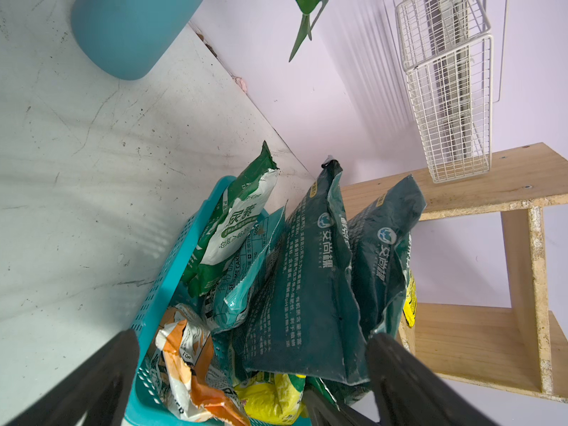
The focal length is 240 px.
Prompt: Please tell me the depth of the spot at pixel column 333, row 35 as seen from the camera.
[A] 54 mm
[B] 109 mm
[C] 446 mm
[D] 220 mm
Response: [C]

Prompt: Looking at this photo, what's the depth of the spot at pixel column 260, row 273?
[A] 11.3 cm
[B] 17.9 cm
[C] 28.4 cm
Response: [C]

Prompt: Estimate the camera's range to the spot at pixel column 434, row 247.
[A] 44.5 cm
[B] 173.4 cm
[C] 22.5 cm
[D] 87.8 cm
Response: [D]

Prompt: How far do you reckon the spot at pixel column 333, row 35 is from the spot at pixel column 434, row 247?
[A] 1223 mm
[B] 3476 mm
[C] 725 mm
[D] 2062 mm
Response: [C]

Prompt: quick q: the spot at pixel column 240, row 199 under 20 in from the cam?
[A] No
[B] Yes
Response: [B]

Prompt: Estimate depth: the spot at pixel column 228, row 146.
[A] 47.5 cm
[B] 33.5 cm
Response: [A]

